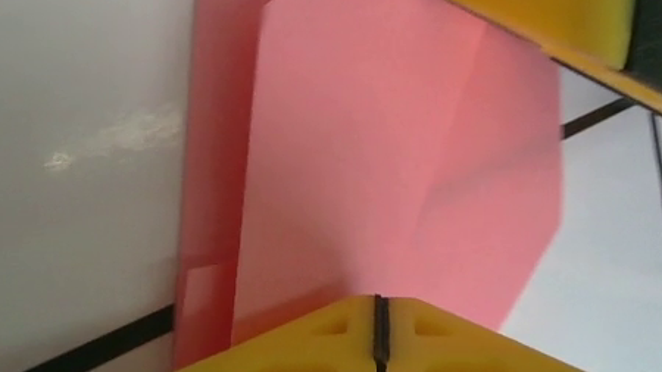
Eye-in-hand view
1. how far to strafe and how far to raise or lower to aim at the pink paper at 403,172
I need it in millimetres.
Right 4 millimetres, then up 10 millimetres
2. How far forward must the end effector still travel before its fingertips draw even with the pink paper at 403,172 in millimetres?
30 millimetres
